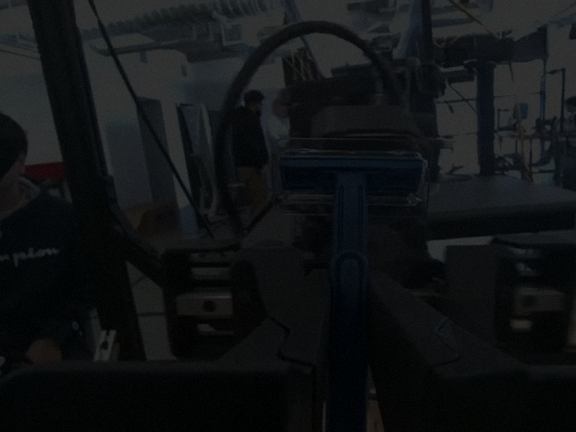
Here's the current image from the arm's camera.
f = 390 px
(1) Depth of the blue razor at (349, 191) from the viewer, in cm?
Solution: About 11.6 cm
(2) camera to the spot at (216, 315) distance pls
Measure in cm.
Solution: About 17.8 cm
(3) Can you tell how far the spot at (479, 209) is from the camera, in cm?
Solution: About 75.0 cm
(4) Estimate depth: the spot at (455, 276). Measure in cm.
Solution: About 14.8 cm
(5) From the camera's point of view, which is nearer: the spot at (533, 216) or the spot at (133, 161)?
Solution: The spot at (533, 216)
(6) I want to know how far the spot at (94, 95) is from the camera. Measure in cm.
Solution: About 46.0 cm
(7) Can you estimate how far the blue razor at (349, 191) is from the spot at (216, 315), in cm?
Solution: About 9.5 cm
